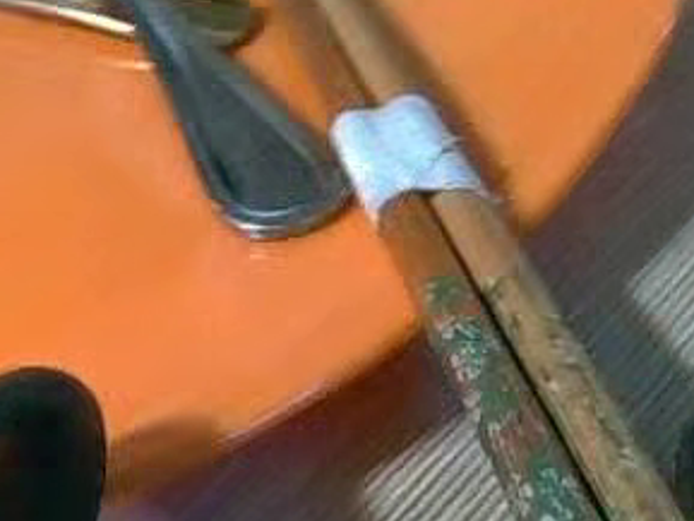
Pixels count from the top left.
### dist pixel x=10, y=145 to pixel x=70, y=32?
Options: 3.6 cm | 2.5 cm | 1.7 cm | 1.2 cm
3.6 cm

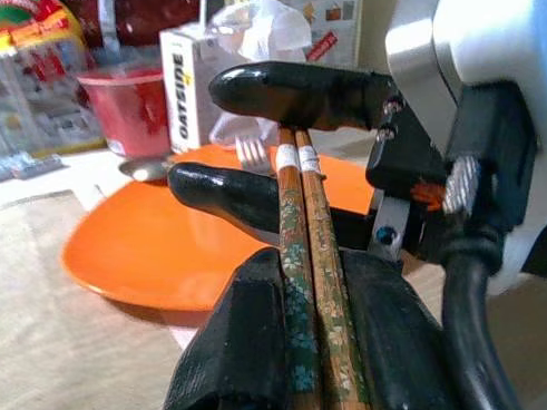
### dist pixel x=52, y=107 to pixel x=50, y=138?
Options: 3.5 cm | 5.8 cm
3.5 cm

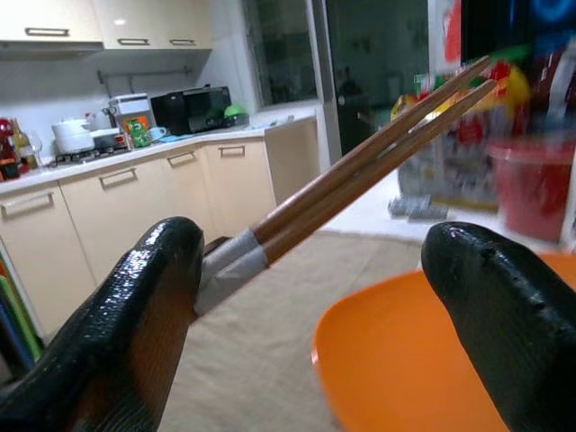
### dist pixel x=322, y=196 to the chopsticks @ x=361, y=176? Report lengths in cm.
1.6 cm

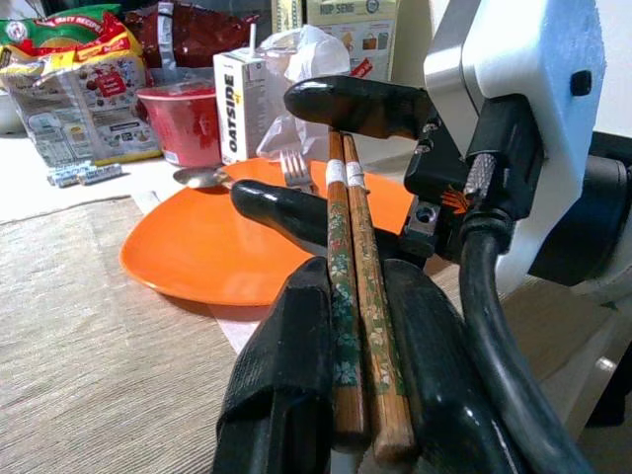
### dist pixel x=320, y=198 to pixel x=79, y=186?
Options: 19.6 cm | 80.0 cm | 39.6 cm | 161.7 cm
39.6 cm

